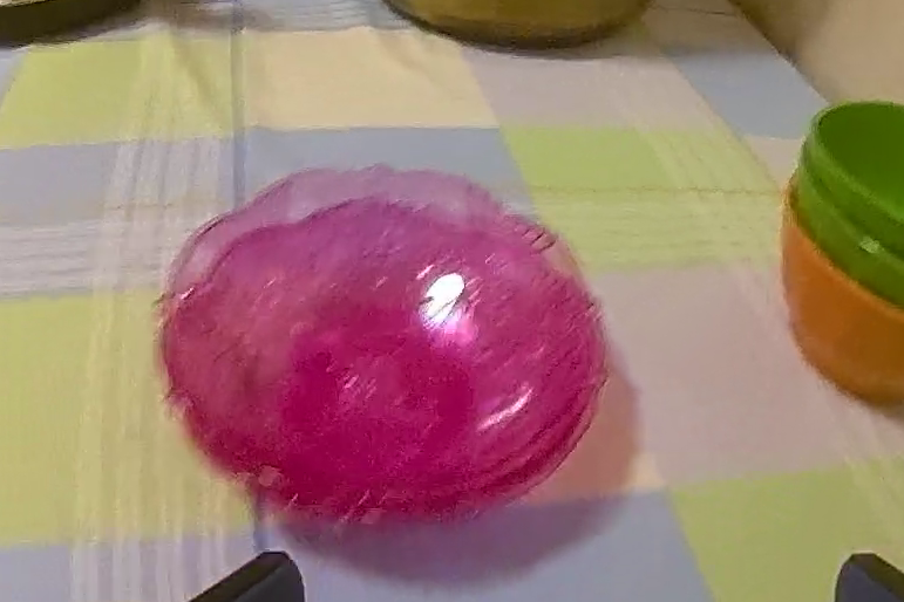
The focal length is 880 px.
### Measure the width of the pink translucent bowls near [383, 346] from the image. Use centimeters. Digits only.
18.4

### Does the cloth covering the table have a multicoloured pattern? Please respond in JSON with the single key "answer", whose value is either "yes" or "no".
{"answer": "yes"}

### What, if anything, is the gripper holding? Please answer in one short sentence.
The gripper is not holding anything.

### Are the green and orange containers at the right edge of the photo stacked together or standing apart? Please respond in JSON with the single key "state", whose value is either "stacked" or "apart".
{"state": "stacked"}

